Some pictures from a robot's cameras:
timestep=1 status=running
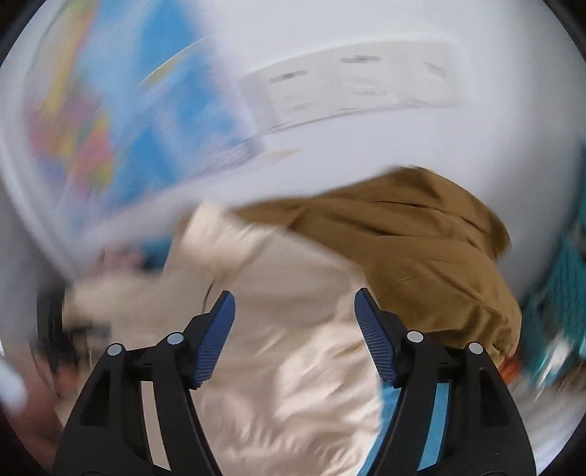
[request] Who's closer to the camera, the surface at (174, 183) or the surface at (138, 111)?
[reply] the surface at (138, 111)
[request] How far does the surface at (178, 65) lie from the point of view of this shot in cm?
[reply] approximately 21.5 centimetres
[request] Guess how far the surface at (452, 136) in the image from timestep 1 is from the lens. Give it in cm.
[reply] approximately 23.1 centimetres
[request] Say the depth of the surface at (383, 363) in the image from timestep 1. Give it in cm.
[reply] approximately 7.3 centimetres
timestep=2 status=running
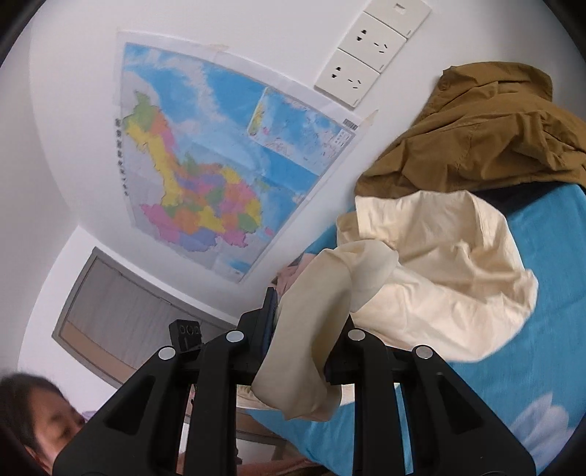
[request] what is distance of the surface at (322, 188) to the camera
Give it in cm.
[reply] approximately 56.6 centimetres
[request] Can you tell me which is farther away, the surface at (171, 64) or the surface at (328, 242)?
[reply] the surface at (328, 242)
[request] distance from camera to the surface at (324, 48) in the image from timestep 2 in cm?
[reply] approximately 28.6 centimetres
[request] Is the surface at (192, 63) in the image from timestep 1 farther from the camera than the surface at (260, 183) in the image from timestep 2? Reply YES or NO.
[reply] NO
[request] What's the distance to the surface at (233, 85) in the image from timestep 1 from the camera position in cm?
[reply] approximately 23.9 centimetres
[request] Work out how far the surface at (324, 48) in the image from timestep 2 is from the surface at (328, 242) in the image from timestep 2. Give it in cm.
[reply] approximately 52.3 centimetres
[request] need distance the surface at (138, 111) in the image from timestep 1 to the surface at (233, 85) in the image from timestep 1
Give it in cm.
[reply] approximately 17.8 centimetres
